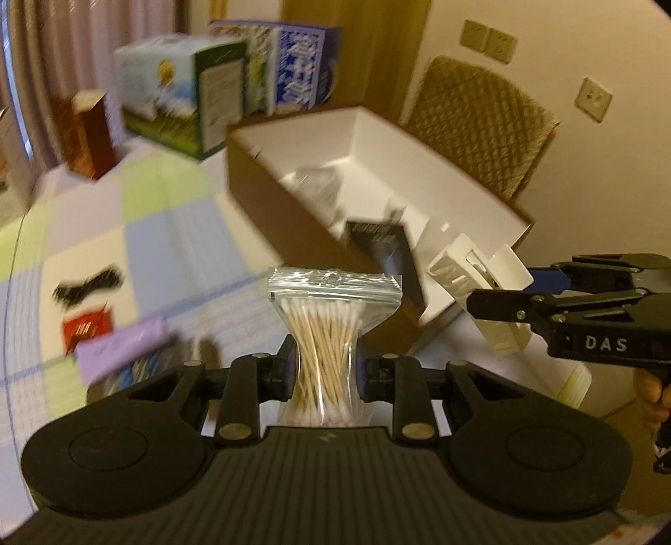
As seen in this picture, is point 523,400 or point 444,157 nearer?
point 523,400

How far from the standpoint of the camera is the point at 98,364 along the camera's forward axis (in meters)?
0.23

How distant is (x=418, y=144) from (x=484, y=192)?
0.12 m

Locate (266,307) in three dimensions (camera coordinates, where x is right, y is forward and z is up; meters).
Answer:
(-0.067, 0.336, -0.044)

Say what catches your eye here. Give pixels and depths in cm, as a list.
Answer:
- wicker chair (482, 126): 70.6 cm
- open cardboard box (269, 185): 31.5 cm
- red packet (86, 329): 24.8 cm
- purple card (122, 350): 23.7 cm

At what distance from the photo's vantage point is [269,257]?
0.38 meters

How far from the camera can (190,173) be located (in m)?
0.47

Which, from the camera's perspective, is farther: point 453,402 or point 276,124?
point 276,124

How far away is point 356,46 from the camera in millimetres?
674

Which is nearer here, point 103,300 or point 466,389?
point 466,389

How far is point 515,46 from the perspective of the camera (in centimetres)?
55.6

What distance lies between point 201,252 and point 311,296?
26.1 cm

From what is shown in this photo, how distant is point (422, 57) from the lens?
2.634ft

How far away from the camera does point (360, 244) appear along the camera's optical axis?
35.0cm

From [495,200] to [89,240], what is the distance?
558mm

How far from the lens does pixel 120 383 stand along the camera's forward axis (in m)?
0.23

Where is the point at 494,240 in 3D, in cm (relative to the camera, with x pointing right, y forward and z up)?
(22.7, 38.2, 3.5)

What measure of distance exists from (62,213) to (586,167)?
1117mm
